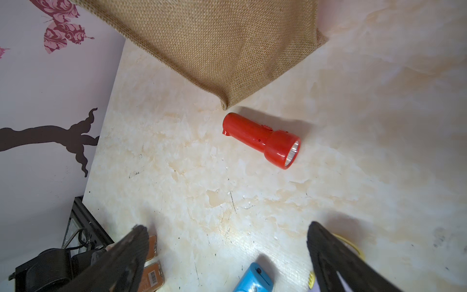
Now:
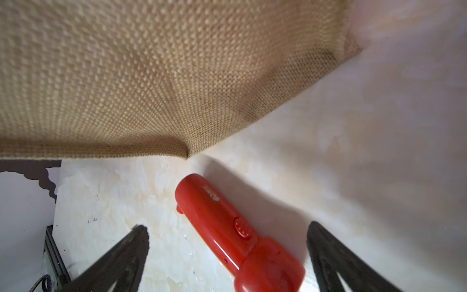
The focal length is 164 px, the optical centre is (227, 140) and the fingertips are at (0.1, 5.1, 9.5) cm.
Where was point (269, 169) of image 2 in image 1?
[279, 105]
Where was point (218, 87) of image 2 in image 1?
[261, 50]
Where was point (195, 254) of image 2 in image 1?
[229, 167]
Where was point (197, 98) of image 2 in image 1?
[249, 57]
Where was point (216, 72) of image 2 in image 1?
[262, 41]
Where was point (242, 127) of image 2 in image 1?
[265, 83]
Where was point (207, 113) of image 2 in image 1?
[250, 68]
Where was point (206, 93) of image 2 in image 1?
[254, 53]
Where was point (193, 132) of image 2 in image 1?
[236, 86]
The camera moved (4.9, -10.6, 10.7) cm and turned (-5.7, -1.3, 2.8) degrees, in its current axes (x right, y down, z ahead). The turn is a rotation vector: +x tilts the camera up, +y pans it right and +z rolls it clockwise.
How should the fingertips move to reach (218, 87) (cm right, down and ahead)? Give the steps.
In image 1: (261, 50)
Lens distortion: small, but non-square pixels can throw off triangulation
Depth by eye ≈ 9.5 cm
Right of the camera ≈ -0.5 cm
Down from the camera ≈ -2.8 cm
From the fingertips = (right, down, depth) - fingertips = (-0.5, -2.8, 9.5) - (0.1, 5.1, 9.5) = (-0.6, -7.9, 0.0) cm
Between the fingers? no
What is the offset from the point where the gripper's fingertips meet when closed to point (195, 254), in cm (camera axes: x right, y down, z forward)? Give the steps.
In image 1: (229, 167)
Lens distortion: small
With the camera's turn undone = (229, 167) rotated by (5.7, 1.3, -2.8) degrees = (234, 150)
Shift in y = 150 - 254 = -104 px
Pixels from centre = 150 - 140 = 10 px
Depth = (focal length × move down - pixels from centre × move ahead) / shift = (164 × (-10.6) - 10 × 10.7) / (-104) = (-1738.4 - 107) / (-104) = -1845.4 / (-104) = 17.7 cm
Right of the camera ≈ -3.5 cm
Down from the camera ≈ 11.5 cm
From the fingertips = (right, down, depth) - fingertips = (-3.5, 11.5, 17.7) - (0.1, 5.1, 9.5) = (-3.6, 6.4, 8.2) cm
Between the fingers? no
